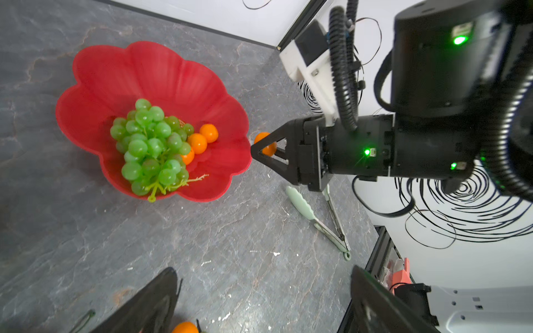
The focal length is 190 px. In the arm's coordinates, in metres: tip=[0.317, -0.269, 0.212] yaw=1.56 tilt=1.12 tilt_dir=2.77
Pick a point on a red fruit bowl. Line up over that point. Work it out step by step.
Red fruit bowl: at (119, 75)
Spot straight below the gripper: (168, 284)
Error right in the picture ≈ -0.132 m
Error up in the picture ≈ 0.244 m
Picture right, in the arm's axes = (cos(yaw), sin(yaw)) = (cos(1.56), sin(1.56)) = (0.011, 1.000)
Picture up, in the arm's axes = (-sin(yaw), cos(yaw)) = (-1.000, 0.011)
Move = error right · picture right + error up · picture up = -0.132 · (0.011, 1.000) + 0.244 · (-1.000, 0.011) = (-0.245, -0.129) m
New position = tip + move = (0.317, -0.269) + (-0.245, -0.129) = (0.072, -0.398) m
Distance to move = √((-0.245)² + (-0.129)²) = 0.277 m
Lined up already (within 0.02 m)? 0.277 ≥ 0.02, so no
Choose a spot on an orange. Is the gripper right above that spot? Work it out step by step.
Orange: at (269, 150)
Spot straight below the gripper: (168, 284)
Error right in the picture ≈ 0.061 m
Error up in the picture ≈ 0.138 m
Picture right, in the arm's axes = (cos(yaw), sin(yaw)) = (cos(1.56), sin(1.56)) = (0.011, 1.000)
Picture up, in the arm's axes = (-sin(yaw), cos(yaw)) = (-1.000, 0.011)
Move = error right · picture right + error up · picture up = 0.061 · (0.011, 1.000) + 0.138 · (-1.000, 0.011) = (-0.137, 0.063) m
New position = tip + move = (0.317, -0.269) + (-0.137, 0.063) = (0.180, -0.206) m
Distance to move = √((-0.137)² + 0.063²) = 0.151 m
Lined up (within 0.02 m)? 0.151 ≥ 0.02, so no
